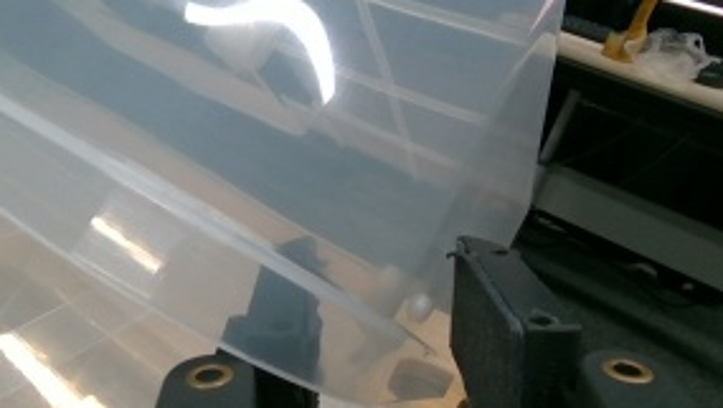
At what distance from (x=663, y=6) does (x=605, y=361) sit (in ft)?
4.966

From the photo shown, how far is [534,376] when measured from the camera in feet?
0.252

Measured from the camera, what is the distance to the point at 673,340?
1.637 meters

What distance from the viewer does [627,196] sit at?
1547 millimetres

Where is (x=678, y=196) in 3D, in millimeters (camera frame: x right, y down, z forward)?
(968, -20, 1721)

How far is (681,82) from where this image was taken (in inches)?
41.79

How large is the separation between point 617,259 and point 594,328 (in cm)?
44.6

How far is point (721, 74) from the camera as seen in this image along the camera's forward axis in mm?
1138

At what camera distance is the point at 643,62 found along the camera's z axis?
1.089 meters

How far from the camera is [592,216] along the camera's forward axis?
1598mm

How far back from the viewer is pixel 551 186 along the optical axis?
1625 millimetres

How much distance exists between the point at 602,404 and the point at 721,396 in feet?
5.730

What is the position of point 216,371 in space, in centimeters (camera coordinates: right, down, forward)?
(-2.0, 2.3, 7.4)

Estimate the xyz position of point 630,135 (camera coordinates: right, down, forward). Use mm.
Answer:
(810, -204, 1708)

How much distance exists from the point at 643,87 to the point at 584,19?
1.799 ft

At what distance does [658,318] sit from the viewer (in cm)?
172.8

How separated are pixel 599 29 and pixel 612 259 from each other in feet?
3.114
